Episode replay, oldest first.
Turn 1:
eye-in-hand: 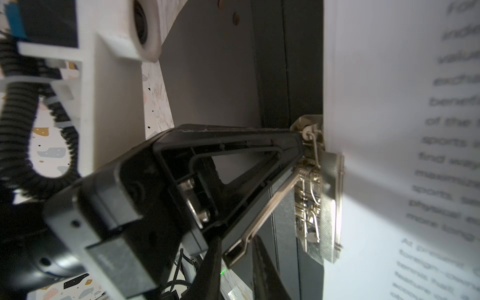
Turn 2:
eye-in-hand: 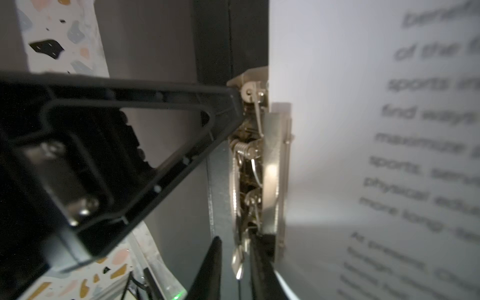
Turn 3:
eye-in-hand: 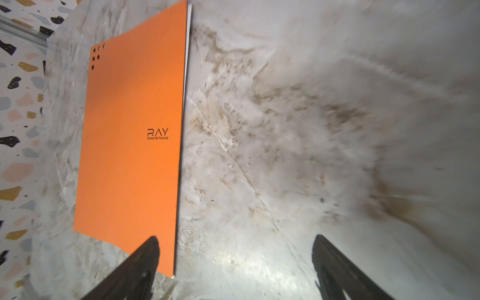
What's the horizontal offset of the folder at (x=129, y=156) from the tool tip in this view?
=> 15.4 cm left.
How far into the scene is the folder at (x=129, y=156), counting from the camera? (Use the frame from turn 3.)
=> 24.6 cm.
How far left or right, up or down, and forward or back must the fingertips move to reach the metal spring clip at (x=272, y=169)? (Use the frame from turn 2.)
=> 1.6 cm right, 4.8 cm up, 0.2 cm back.
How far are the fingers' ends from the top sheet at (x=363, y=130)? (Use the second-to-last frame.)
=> 8.1 cm.
